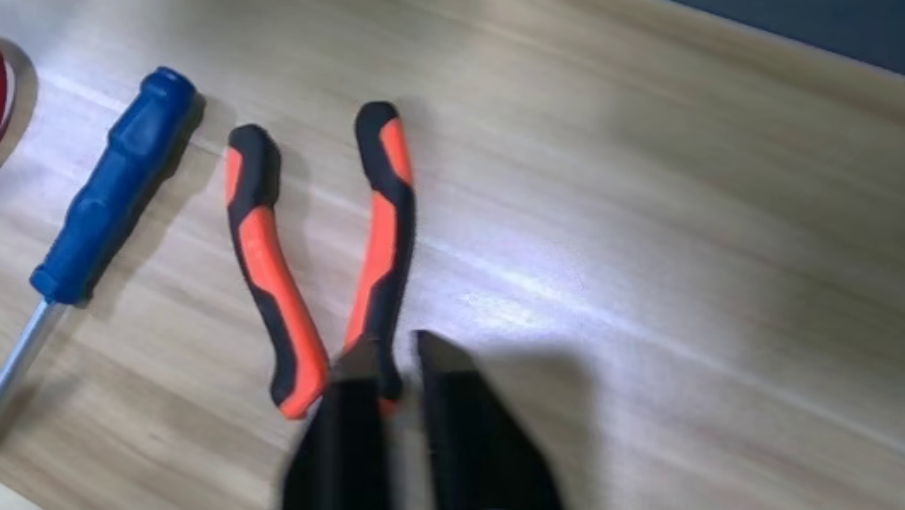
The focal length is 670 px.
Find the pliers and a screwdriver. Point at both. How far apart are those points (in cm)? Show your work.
Pliers: at (299, 373), depth ≈ 20.7 cm
Screwdriver: at (104, 211), depth ≈ 22.4 cm
Difference in the image plane ≈ 8.6 cm
Depth difference = 22.4 - 20.7 = 1.7 cm
Total distance = sqrt(difference in the image plane^2 + depth difference^2) = sqrt(8.6^2 + 1.7^2) = 8.8 cm
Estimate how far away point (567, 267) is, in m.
0.204
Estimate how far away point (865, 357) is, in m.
0.188
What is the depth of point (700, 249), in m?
0.198
